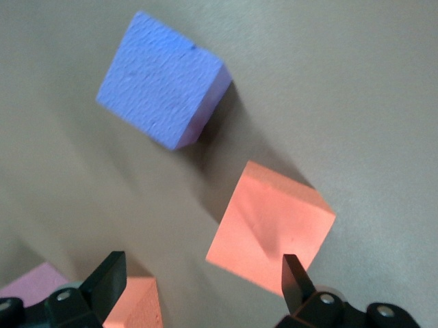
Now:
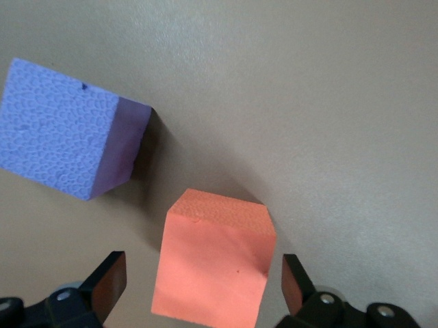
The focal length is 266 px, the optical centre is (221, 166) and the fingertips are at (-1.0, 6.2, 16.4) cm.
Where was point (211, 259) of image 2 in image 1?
[271, 224]
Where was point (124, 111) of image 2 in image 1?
[220, 76]
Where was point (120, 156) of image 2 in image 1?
[202, 117]
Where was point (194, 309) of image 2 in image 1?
[246, 264]
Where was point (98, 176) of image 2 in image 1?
[186, 131]
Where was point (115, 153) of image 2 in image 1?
[201, 113]
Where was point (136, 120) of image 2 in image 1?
[221, 88]
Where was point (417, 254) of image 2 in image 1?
out of view
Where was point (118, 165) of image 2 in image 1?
[198, 125]
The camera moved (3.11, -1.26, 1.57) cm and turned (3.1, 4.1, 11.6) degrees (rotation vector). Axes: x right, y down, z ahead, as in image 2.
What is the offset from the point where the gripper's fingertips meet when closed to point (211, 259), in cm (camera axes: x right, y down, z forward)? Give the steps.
In image 1: (271, 224)
Lens distortion: small
Corrected for the turn = (271, 224) rotated by (-3.1, -4.1, -11.6) degrees = (264, 229)
Shift in x = 264 - 211 = 53 px
Pixels from centre = 264 - 221 = 43 px
Depth = (focal length * move right - pixels from centre * move ahead) / shift = (266 * 3.11 - 43 * 1.57) / 53 = (827.26 - 67.51) / 53 = 759.75 / 53 = 14.3 cm
Right of the camera = (x - centre x) * depth / focal length = (211 - 221) * 14.3 / 266 = -0.5 cm
Down from the camera = (y - centre y) * depth / focal length = (259 - 166) * 14.3 / 266 = 5.0 cm
Offset = (right, down, depth) - fingertips = (-0.5, 5.0, 14.3) - (-1.0, 6.2, 16.4) = (0.5, -1.2, -2.1) cm
Between the fingers? maybe
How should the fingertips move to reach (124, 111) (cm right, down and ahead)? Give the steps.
In image 1: (220, 76)
Lens distortion: small
Corrected for the turn = (220, 76) rotated by (-3.1, -4.1, -11.6) degrees = (185, 95)
Shift in x = 185 - 124 = 61 px
Pixels from centre = 185 - 221 = -36 px
Depth = (focal length * move right - pixels from centre * move ahead) / shift = (266 * 3.11 - (-36) * 1.57) / 61 = (827.26 - (-56.52)) / 61 = 883.78 / 61 = 14.5 cm
Right of the camera = (x - centre x) * depth / focal length = (124 - 221) * 14.5 / 266 = -5.3 cm
Down from the camera = (y - centre y) * depth / focal length = (111 - 166) * 14.5 / 266 = -3.0 cm
Offset = (right, down, depth) - fingertips = (-5.3, -3.0, 14.5) - (-1.0, 6.2, 16.4) = (-4.3, -9.2, -1.9) cm
Between the fingers? no
